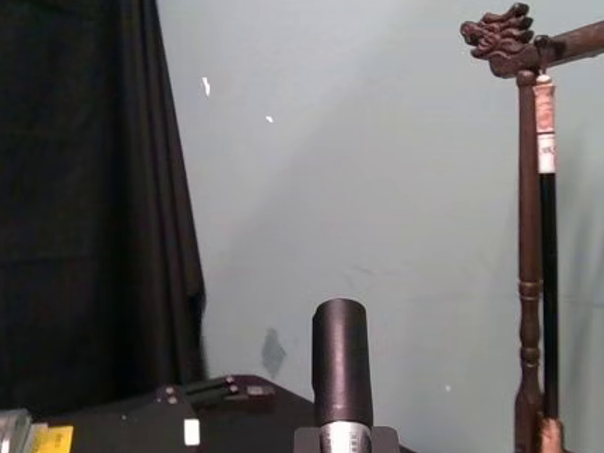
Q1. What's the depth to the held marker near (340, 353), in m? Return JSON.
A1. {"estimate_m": 0.168}

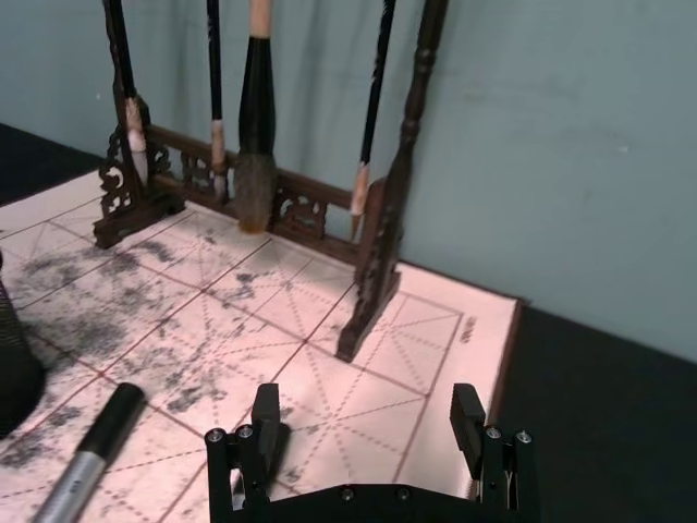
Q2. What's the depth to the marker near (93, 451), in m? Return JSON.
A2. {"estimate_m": 0.230}

